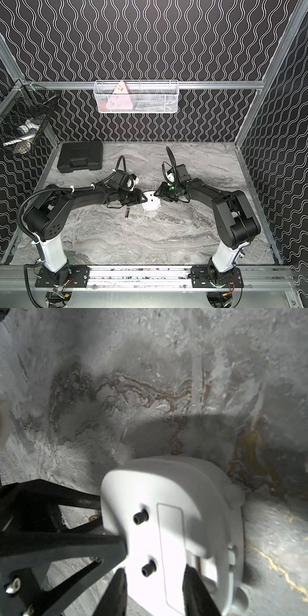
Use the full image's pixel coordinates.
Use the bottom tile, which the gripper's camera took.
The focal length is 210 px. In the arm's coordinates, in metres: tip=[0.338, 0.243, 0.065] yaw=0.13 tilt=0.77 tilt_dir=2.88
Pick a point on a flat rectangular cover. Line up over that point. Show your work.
Flat rectangular cover: at (170, 536)
Going straight down, the gripper lands at: (181, 561)
Error right in the image ~ -0.007 m
Error up in the image ~ 0.011 m
Image right, in the arm's axes = (cos(yaw), sin(yaw)) = (cos(0.13), sin(0.13)) = (0.992, 0.130)
Image up, in the arm's axes = (-sin(yaw), cos(yaw)) = (-0.130, 0.992)
Move = error right * image right + error up * image up = -0.007 * (0.992, 0.130) + 0.011 * (-0.130, 0.992) = (-0.008, 0.010) m
Goal = tip + move = (0.338, 0.243) + (-0.008, 0.010) = (0.330, 0.253) m
Length of the move = sqrt((-0.008)**2 + 0.010**2) = 0.013 m
Already lined up (within 0.02 m)? 0.013 < 0.02, so yes
